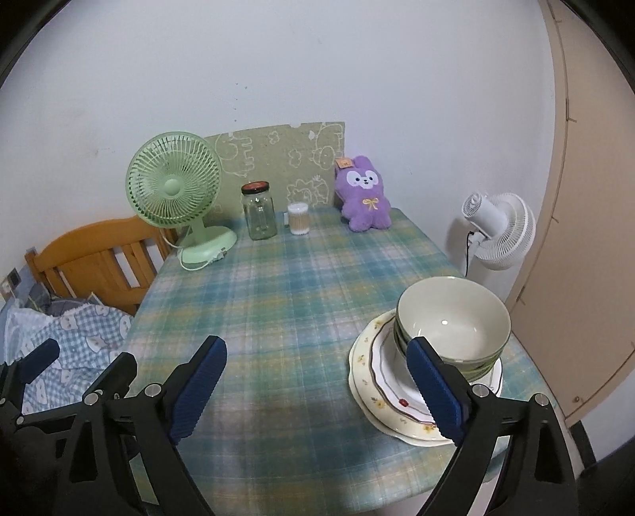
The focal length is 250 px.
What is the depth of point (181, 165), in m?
0.392
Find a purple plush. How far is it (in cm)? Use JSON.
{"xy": [365, 195], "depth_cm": 59.9}
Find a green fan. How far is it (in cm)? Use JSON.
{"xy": [175, 187], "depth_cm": 40.0}
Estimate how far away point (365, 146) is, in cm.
63.8
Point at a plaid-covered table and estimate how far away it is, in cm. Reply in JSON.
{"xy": [298, 298], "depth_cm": 43.7}
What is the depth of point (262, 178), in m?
0.657
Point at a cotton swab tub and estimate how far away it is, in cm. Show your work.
Pixel: (298, 218)
Edge pixels: (297, 202), (299, 235)
Span in pixels = sqrt((299 - 297)**2 + (235 - 202)**2) = 33 px
True span ~ 8.5 cm
Depth = focal length * true span / span in pixels = 250 * 8.5 / 33 = 64.4 cm
